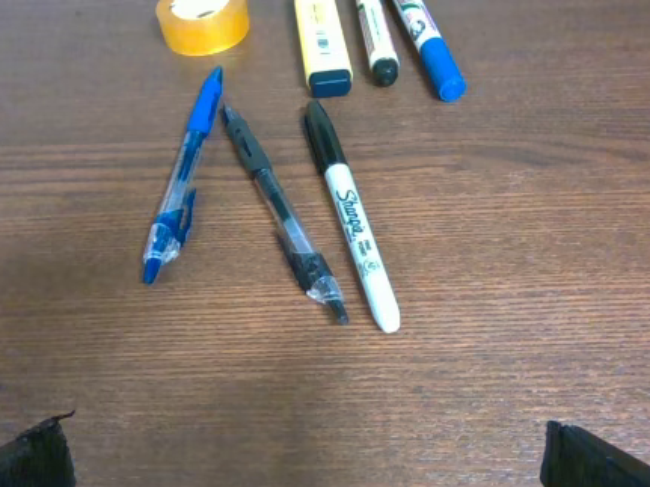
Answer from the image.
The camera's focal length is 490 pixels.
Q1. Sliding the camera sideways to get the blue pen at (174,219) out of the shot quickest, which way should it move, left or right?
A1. Right

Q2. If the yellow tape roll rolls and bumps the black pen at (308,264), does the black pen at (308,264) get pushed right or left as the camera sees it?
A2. Right

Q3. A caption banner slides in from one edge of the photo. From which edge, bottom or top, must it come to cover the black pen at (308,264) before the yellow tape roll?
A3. Bottom

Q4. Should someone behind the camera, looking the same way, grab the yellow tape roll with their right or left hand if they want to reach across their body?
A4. Right

